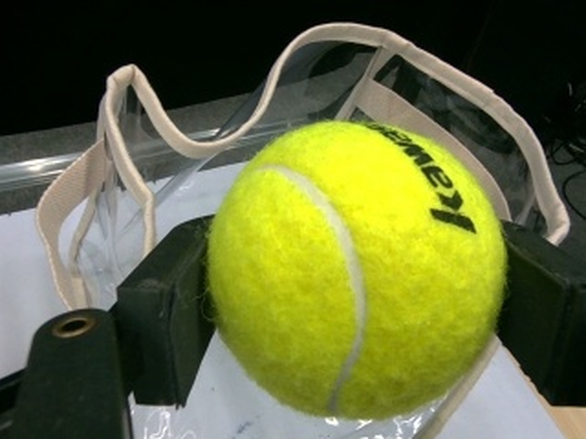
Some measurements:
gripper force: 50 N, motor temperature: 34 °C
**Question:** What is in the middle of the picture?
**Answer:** It is a bright yellow tennis ball with a white seam.

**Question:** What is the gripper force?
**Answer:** The gripper force is 50 N.

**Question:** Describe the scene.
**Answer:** Two dark gripper jaws are on either side of a bright yellow ball with black lettering. Behind it is a clear plastic bag with cream fabric edging and straps, on a pale surface. The background is mostly dark, with some cables at the right.

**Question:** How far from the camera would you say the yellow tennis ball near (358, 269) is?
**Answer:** 65 millimeters.

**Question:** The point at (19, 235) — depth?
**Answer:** 362 millimeters.

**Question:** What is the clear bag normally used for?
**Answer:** Carrying or holding things.

